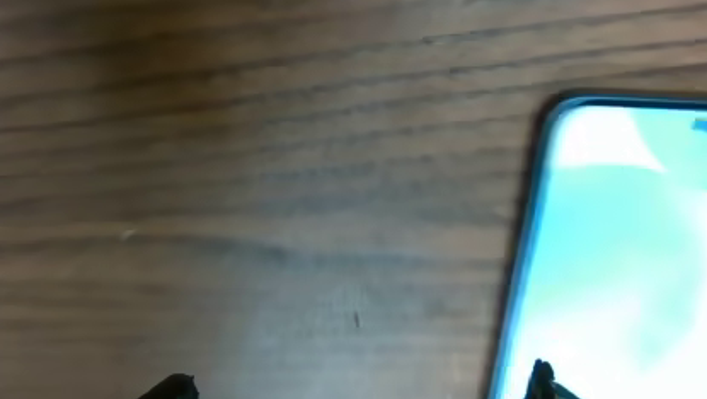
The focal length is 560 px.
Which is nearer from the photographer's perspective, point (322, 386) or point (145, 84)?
point (145, 84)

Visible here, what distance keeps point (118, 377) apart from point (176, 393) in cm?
8.2

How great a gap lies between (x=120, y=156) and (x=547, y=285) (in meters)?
0.111

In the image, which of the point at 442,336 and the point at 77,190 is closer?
the point at 77,190

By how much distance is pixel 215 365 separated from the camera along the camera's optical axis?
0.513 feet

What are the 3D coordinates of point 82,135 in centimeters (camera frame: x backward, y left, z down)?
(-12.7, 6.1, -1.4)

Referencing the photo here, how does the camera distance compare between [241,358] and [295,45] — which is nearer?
[295,45]

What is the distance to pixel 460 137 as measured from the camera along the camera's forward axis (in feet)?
0.435

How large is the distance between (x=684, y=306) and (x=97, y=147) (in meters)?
0.156

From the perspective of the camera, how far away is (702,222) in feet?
0.450

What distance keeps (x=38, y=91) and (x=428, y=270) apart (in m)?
0.102

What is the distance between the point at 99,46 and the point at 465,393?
136mm

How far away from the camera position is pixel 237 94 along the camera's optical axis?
125 millimetres

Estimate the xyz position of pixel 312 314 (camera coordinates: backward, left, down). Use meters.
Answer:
(-0.151, 0.011, 0.031)

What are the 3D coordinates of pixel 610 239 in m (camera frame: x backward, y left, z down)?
(-0.138, -0.065, 0.010)

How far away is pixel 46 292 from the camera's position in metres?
0.143

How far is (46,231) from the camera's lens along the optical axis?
136 mm

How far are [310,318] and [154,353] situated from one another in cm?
4.5

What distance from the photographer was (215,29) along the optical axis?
119 mm

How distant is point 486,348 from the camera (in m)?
0.160

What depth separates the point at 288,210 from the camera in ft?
0.452
